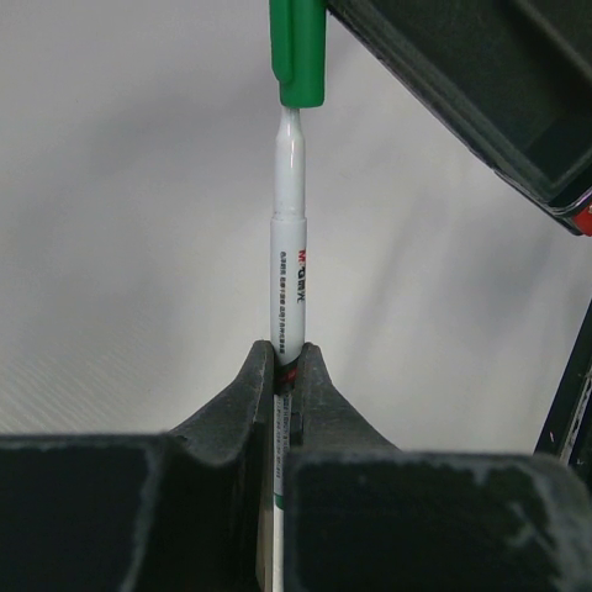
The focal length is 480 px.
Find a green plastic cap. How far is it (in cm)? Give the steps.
Location: (297, 21)
Endpoints: (271, 54), (324, 54)
Size in the image = 324 - 271 = 53 px
Real size: about 1.2 cm
Depth = focal length * real size / size in the image = 480 * 1.2 / 53 = 10.9 cm
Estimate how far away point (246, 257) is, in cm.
32.5
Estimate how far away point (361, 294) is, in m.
0.343
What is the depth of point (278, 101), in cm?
38.1
